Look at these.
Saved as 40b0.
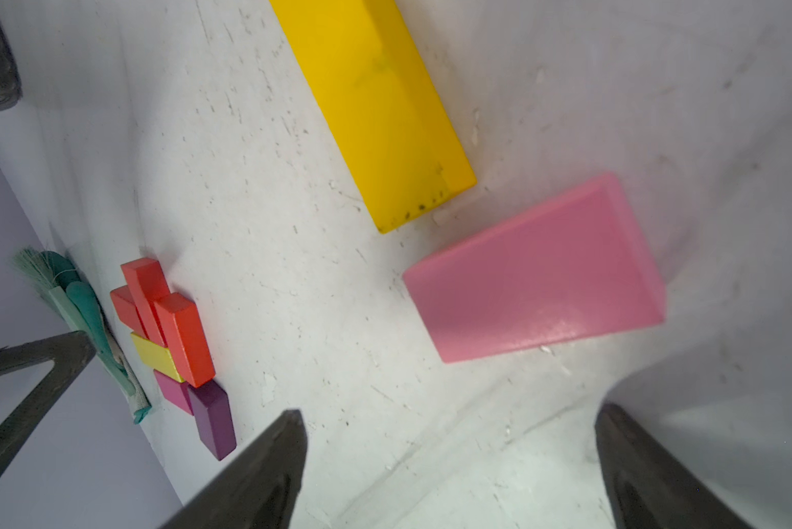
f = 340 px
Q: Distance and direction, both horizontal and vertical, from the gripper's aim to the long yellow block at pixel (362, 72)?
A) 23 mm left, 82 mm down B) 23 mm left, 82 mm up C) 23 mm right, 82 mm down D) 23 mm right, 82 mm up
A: B
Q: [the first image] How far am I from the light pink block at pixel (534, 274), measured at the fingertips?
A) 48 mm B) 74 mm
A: A
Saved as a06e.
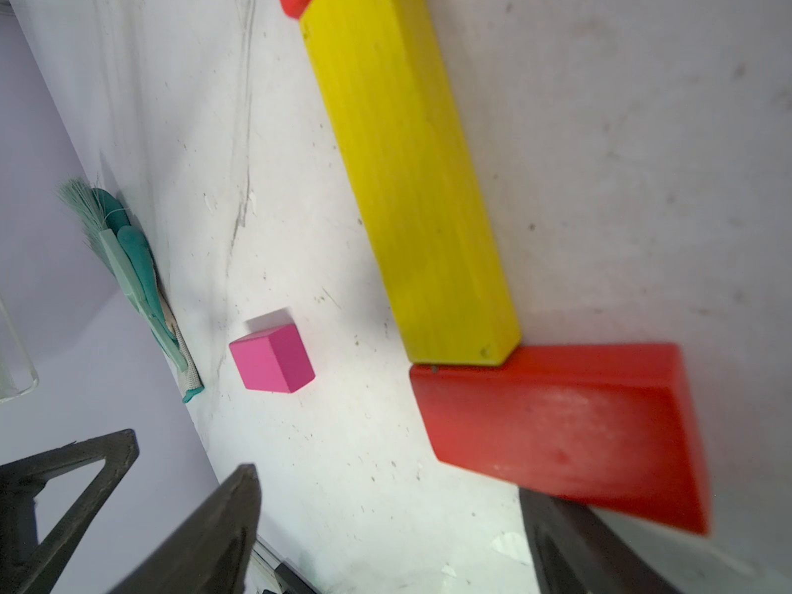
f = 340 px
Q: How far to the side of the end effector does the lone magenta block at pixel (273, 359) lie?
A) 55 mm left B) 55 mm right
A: A
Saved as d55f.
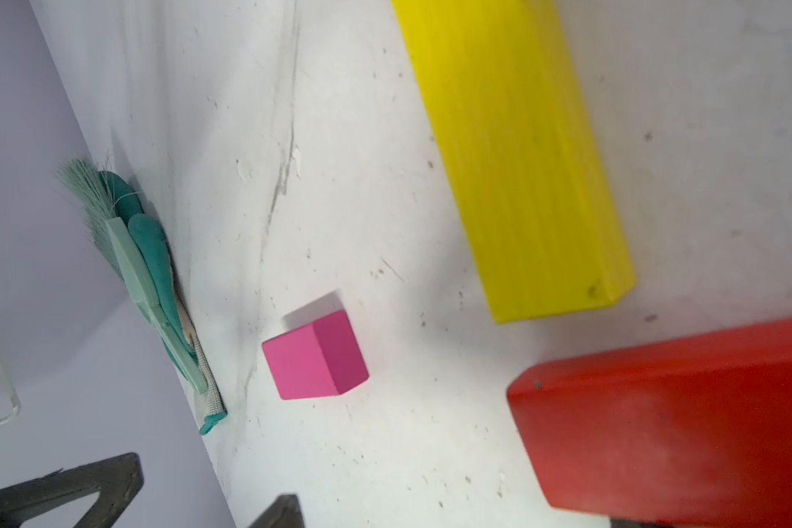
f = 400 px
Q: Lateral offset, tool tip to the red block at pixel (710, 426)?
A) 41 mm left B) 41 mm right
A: B
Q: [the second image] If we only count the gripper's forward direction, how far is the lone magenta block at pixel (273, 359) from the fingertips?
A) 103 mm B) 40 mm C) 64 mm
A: C
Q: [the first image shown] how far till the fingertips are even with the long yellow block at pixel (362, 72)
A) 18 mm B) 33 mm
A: B
